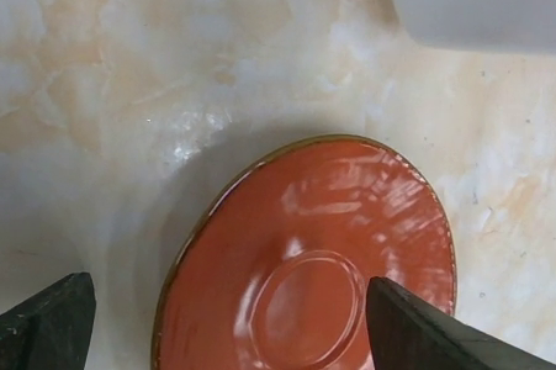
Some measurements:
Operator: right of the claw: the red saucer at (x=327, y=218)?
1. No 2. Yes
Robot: 2
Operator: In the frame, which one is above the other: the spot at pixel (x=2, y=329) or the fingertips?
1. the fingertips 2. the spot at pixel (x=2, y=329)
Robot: 1
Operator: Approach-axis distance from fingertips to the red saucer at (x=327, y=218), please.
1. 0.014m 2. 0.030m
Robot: 2
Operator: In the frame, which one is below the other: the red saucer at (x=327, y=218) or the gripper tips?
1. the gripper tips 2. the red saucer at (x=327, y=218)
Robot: 1
